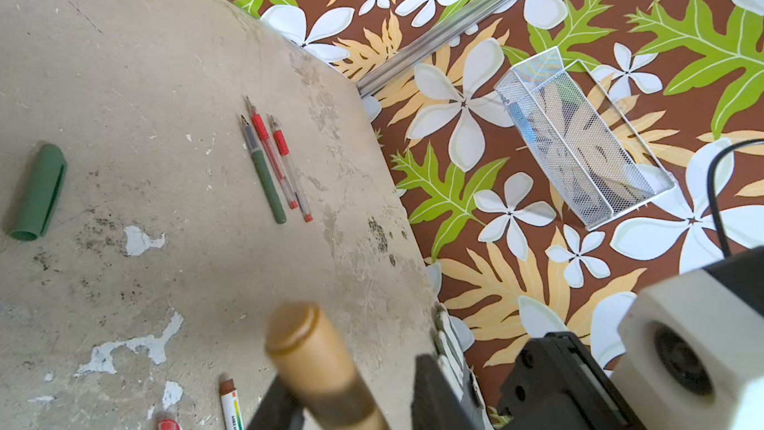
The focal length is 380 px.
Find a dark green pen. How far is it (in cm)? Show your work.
Position in the image: (247, 129)
Endpoints: (242, 116), (283, 222)
Apparent span = √((283 − 242)² + (222 − 116)²) = 114 px
Physical span ≈ 12.3 cm
Distance from the camera = focal length × physical span ÷ apparent span = 380 × 12.3 ÷ 114 = 41.0 cm
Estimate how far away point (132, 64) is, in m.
0.331
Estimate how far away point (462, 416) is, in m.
0.073
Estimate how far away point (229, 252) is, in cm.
33.1
